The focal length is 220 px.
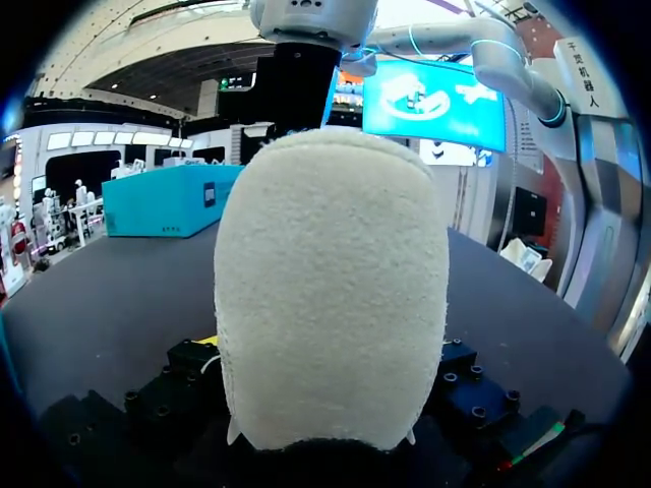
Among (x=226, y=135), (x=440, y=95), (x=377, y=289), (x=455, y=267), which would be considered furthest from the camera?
(x=226, y=135)

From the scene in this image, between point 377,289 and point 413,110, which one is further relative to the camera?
point 413,110

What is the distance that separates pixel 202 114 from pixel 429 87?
6599 mm

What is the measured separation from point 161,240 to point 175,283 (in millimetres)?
205

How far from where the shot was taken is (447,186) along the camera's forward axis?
341.9cm

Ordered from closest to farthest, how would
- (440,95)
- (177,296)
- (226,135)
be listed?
1. (177,296)
2. (440,95)
3. (226,135)

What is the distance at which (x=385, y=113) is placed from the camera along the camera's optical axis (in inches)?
49.61

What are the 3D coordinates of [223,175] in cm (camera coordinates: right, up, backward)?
(-25.8, 19.1, -49.0)

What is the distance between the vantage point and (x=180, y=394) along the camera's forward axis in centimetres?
4.4

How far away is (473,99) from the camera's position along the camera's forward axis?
2.934 ft

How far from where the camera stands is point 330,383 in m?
0.042

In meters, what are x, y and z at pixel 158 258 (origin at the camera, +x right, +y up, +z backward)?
(-0.253, -0.014, -0.259)

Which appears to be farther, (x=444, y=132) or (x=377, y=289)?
(x=444, y=132)

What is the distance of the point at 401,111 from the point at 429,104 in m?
0.217

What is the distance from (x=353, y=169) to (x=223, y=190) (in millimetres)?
541

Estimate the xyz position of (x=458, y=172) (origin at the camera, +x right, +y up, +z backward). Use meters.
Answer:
(2.362, 1.351, -3.066)

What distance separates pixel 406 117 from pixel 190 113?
6.727 m

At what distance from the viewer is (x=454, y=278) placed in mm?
256

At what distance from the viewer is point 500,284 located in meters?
0.235

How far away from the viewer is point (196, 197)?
373 mm

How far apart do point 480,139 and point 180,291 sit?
1590mm

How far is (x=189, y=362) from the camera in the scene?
0.061 metres
